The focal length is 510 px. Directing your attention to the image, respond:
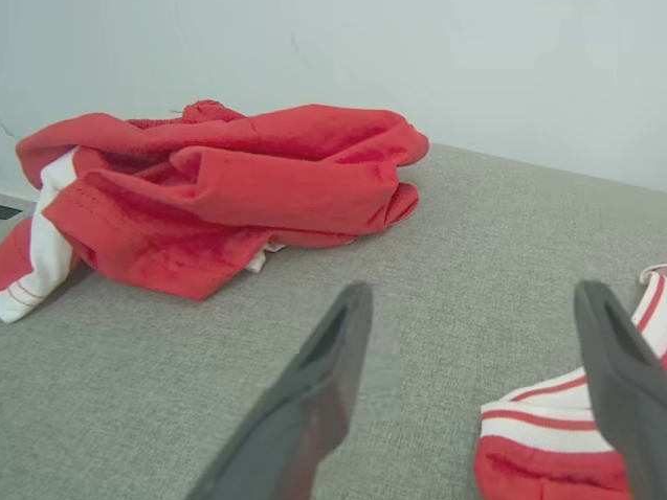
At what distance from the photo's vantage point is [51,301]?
0.284 m

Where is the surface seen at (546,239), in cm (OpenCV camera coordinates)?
(13.5, -0.8, 31.0)

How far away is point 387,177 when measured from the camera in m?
0.284

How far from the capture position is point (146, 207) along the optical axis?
10.38 inches

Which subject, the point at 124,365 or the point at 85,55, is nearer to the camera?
the point at 124,365

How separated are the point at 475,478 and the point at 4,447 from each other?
0.176 metres

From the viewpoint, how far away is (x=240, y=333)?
9.90 inches

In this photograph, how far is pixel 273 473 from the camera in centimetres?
7.2

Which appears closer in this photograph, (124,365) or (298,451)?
(298,451)

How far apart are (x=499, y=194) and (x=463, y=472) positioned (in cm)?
23.5

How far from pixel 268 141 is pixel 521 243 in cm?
15.7

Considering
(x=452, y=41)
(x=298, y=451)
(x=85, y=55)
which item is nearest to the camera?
(x=298, y=451)

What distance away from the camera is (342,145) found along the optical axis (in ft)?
0.964

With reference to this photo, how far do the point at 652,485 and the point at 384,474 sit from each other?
14.1 cm

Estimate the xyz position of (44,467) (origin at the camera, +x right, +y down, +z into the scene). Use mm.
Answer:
(-102, 79, 207)

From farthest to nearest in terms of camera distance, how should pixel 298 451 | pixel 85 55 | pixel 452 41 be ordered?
1. pixel 85 55
2. pixel 452 41
3. pixel 298 451

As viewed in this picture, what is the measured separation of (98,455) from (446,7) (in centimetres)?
53.4

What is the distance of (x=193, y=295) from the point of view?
0.265m

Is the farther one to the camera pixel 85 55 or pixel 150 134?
pixel 85 55

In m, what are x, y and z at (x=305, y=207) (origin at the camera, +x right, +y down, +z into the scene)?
(-0.013, -0.021, 0.266)

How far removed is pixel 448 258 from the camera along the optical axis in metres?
0.292

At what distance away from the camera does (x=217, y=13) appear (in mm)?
669

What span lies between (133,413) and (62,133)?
0.521 feet
